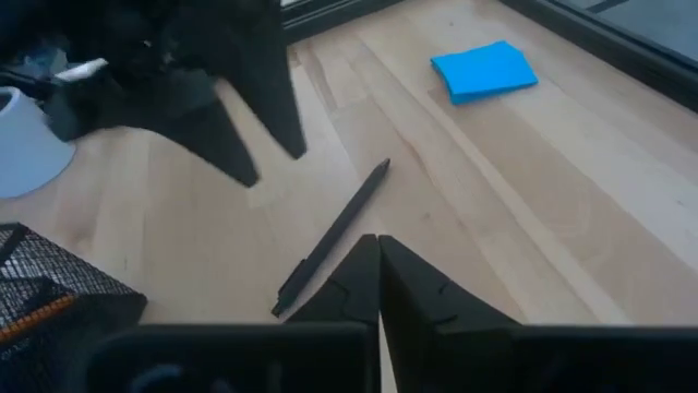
Q1. Estimate how far from the lens the surface at [624, 40] is.
A1. 0.292m

Q2. Guess how far the surface at [506, 242] is from the lens.
A2. 0.228m

Q3. Need depth of the surface at [536, 137] from the camera.
A3. 0.275m

